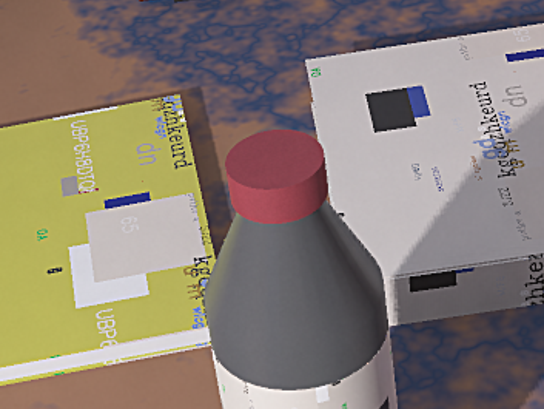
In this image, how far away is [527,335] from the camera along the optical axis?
76.0 cm

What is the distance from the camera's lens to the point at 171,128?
878mm

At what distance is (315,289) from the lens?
1.934 ft

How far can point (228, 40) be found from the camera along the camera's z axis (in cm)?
95.0

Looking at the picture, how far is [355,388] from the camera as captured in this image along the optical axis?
0.610 m
